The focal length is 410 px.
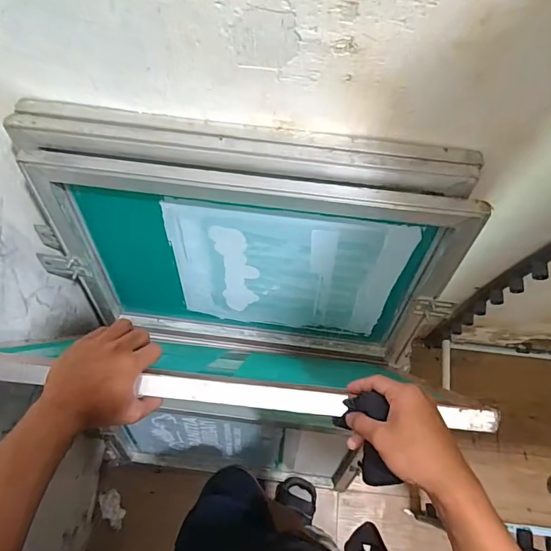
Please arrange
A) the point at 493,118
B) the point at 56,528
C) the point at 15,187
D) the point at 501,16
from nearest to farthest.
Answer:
the point at 501,16 < the point at 493,118 < the point at 15,187 < the point at 56,528

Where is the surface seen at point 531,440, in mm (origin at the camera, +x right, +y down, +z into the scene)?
(815, 526, 1303)

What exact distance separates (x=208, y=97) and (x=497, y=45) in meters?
0.350

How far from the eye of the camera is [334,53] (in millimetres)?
473

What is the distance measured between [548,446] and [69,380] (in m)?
1.438

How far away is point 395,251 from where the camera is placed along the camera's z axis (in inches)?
26.56

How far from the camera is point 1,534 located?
0.296m

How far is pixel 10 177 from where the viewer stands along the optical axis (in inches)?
27.29

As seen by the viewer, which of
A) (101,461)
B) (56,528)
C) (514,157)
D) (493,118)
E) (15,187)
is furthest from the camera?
(101,461)

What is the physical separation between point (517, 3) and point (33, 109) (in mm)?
615

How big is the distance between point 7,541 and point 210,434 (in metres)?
0.783

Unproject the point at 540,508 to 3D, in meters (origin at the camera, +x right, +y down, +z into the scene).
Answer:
(0.787, 0.693, 1.218)

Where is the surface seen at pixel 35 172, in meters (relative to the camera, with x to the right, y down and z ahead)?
(-0.351, -0.150, 0.598)

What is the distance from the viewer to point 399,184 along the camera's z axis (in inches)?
23.06

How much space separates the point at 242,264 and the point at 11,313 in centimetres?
42.8

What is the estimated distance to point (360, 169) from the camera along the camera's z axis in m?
0.571

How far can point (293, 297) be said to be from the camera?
81.5cm

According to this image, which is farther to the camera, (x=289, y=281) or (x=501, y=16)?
(x=289, y=281)

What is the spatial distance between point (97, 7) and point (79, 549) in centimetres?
125.6

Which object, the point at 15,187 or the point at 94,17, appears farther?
the point at 15,187

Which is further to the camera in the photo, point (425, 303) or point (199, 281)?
point (199, 281)

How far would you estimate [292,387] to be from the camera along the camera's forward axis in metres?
0.474

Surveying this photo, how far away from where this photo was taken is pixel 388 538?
1159 millimetres
